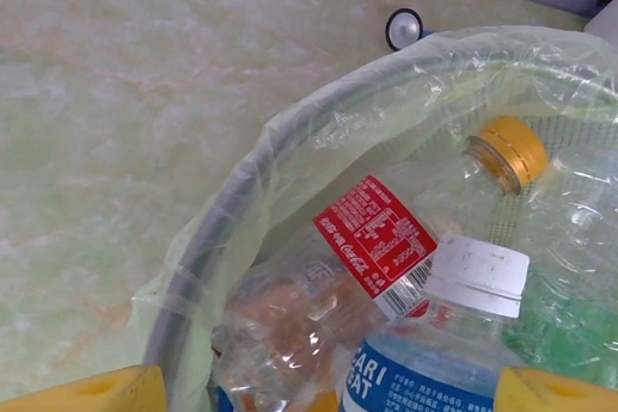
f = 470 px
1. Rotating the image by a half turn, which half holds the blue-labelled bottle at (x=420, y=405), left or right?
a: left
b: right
a: left
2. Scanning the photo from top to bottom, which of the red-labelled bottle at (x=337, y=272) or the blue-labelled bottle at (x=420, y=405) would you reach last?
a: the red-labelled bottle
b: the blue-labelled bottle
b: the blue-labelled bottle
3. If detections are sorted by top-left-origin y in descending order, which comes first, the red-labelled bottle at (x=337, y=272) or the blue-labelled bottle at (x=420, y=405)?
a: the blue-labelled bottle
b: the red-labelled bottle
a: the blue-labelled bottle
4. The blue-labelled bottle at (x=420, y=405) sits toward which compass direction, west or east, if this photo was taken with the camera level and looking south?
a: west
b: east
a: west
